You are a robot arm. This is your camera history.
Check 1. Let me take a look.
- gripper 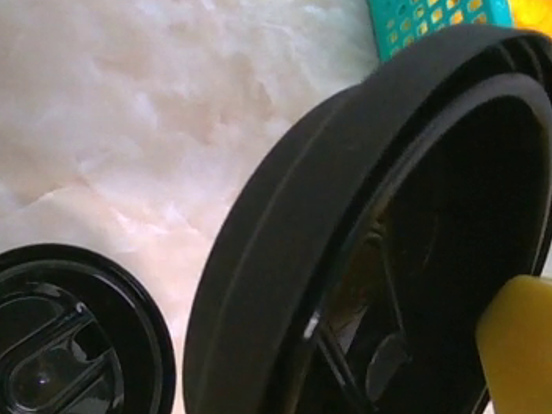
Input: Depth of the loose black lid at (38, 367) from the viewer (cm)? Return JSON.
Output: {"value_cm": 21.0}
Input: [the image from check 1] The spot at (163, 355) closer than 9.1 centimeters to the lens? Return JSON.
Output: {"value": false}
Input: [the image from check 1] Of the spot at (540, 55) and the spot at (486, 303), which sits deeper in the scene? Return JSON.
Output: {"value": "spot at (486, 303)"}
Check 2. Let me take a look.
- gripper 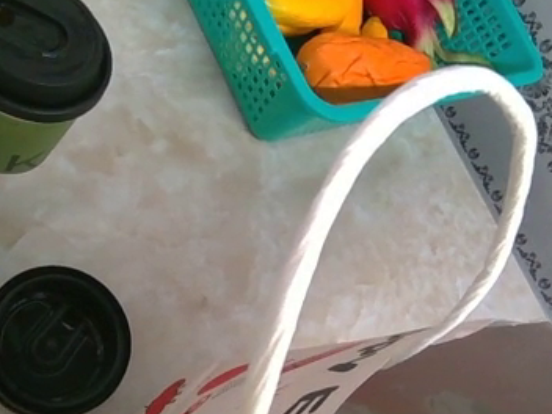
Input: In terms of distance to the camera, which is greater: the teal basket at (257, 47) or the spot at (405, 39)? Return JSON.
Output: {"value": "spot at (405, 39)"}
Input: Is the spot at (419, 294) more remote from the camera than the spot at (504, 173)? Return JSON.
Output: {"value": false}
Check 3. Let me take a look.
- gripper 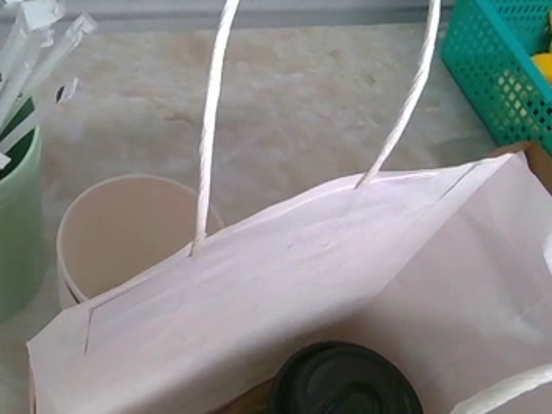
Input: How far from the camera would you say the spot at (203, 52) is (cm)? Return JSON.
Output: {"value_cm": 63.0}
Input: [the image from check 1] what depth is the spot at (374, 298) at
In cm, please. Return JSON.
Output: {"value_cm": 12.1}
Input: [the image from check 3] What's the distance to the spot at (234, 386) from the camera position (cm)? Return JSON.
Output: {"value_cm": 36.8}
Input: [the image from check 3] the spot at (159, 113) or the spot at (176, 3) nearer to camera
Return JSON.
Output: {"value": "spot at (159, 113)"}
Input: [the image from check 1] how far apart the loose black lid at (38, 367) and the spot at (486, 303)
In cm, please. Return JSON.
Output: {"value_cm": 15.6}
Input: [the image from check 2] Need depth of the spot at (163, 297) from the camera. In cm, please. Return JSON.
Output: {"value_cm": 43.7}
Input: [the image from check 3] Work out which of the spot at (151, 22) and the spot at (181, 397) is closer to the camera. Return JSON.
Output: {"value": "spot at (181, 397)"}
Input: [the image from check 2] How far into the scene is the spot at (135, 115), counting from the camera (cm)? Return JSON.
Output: {"value_cm": 49.0}
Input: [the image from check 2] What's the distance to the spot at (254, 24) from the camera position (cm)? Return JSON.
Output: {"value_cm": 46.1}
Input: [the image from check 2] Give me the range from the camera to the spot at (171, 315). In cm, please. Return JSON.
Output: {"value_cm": 43.3}
